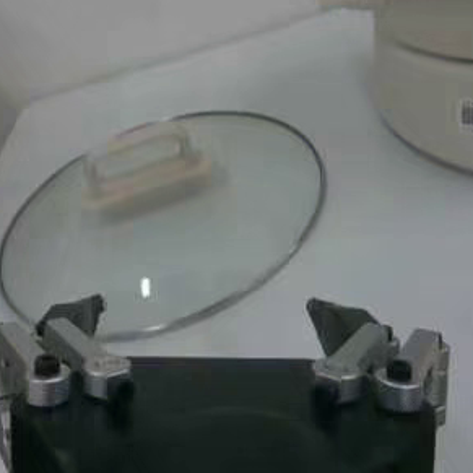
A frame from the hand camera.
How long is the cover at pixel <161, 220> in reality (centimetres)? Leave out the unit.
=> 27.3
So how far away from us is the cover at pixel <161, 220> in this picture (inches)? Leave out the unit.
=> 16.7
